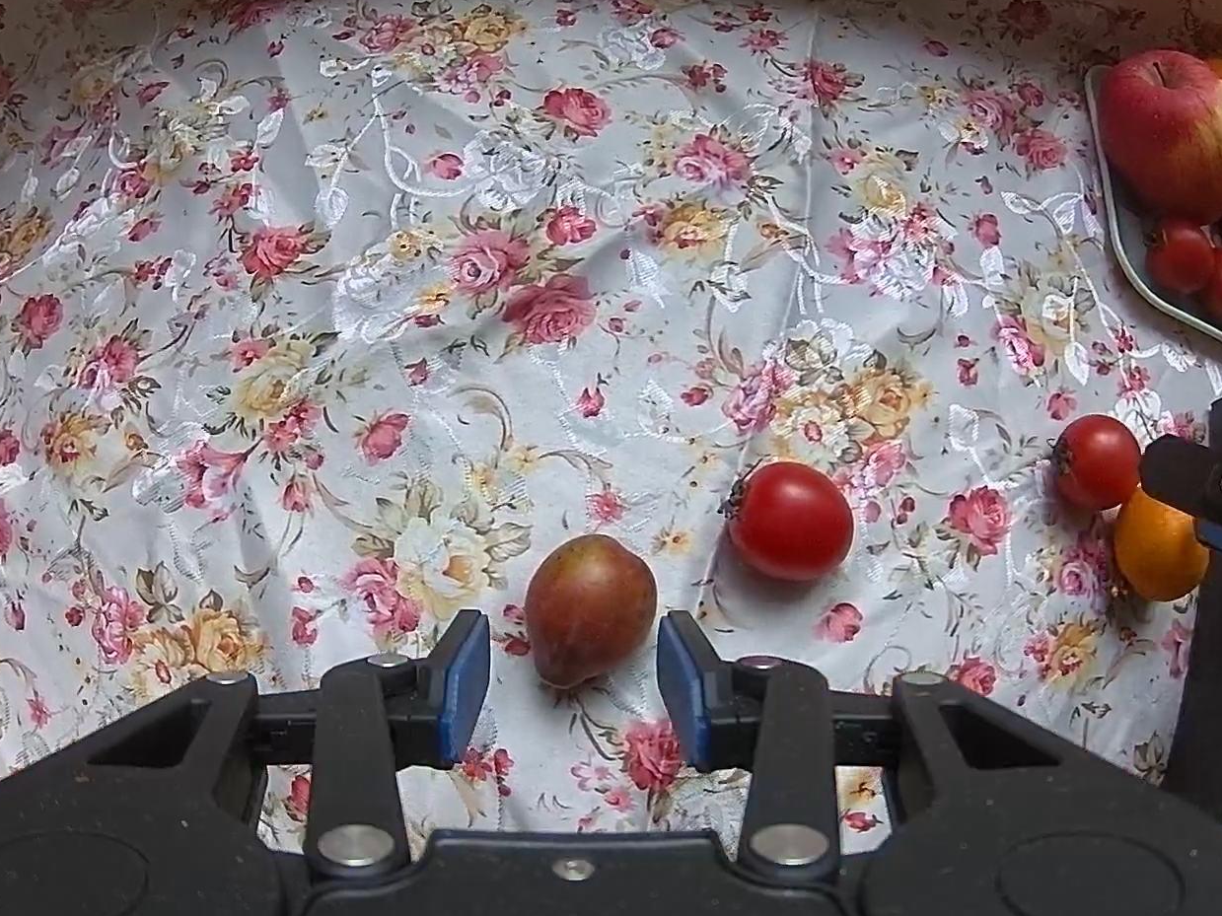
**Question:** If you stood opposite the camera facing the lens, which side is the red tomato at [795, 517] on, left or right?
**Answer:** Left

**Question:** If this photo were rotated 90 degrees counterclockwise, would the red tomato at [795, 517] end up below or above the reddish-brown plum?
**Answer:** Above

